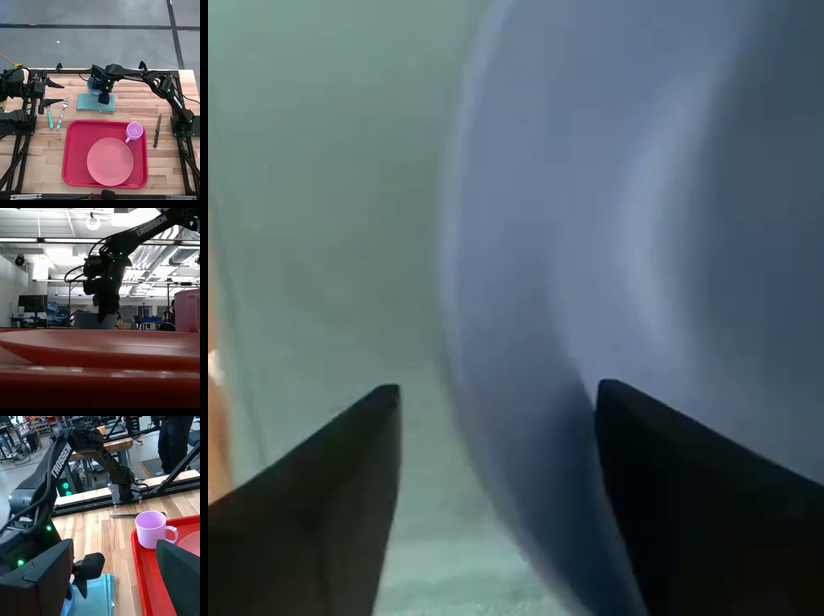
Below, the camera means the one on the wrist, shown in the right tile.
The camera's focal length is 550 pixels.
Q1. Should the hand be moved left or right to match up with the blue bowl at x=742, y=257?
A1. Right

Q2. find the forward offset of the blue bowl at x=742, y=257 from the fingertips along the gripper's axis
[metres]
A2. 0.022 m

